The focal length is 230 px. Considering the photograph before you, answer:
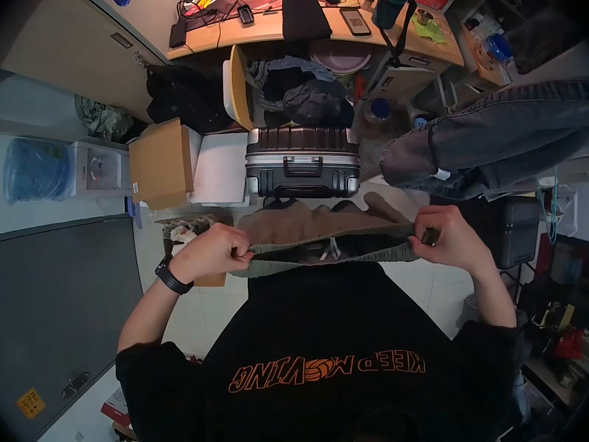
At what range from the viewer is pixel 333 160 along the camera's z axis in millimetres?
765

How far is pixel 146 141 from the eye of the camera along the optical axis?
0.895 meters

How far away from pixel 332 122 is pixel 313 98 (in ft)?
0.436

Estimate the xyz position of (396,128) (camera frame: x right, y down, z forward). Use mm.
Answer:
(659, -593, 1264)

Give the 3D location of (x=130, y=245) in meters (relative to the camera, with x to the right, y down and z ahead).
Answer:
(-1.348, 0.204, 1.510)

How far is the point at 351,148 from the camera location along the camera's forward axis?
0.775 meters

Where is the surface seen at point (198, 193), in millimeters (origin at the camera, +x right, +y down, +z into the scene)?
(-509, -146, 1117)

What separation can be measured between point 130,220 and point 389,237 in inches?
72.58

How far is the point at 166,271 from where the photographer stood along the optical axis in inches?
12.00

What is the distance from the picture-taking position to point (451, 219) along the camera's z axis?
0.261m

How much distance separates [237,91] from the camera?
0.705m

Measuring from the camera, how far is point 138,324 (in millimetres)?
275

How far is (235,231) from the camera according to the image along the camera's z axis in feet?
1.129

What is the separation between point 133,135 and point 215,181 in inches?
35.60

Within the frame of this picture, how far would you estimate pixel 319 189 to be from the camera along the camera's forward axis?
788 mm

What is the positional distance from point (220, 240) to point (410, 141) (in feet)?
1.720

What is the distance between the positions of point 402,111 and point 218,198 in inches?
48.67

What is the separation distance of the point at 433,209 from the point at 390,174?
414mm

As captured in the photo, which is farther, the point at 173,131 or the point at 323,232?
the point at 173,131
